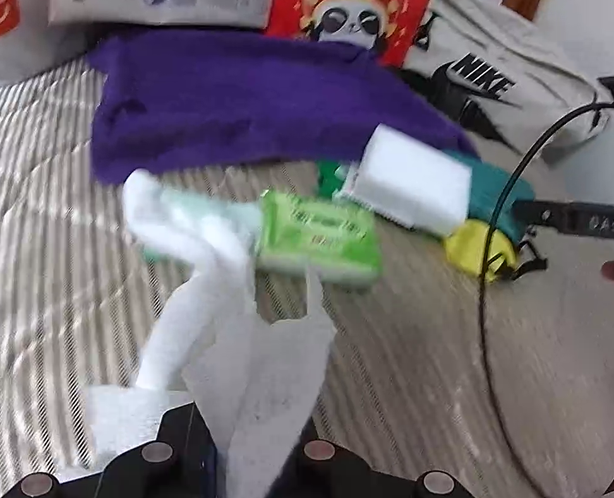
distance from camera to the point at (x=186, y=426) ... 0.083 m
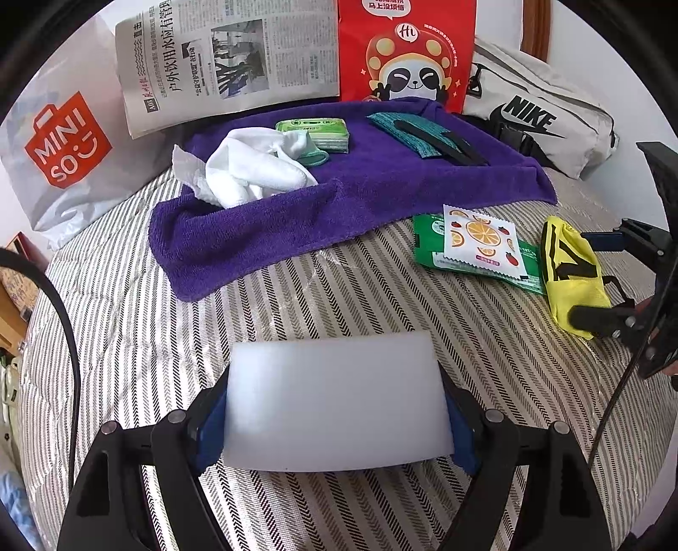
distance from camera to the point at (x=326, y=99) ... 0.275 m
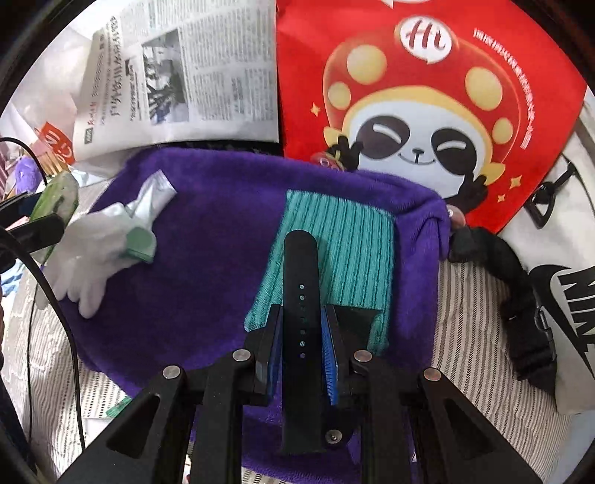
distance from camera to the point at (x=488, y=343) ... 0.133 m
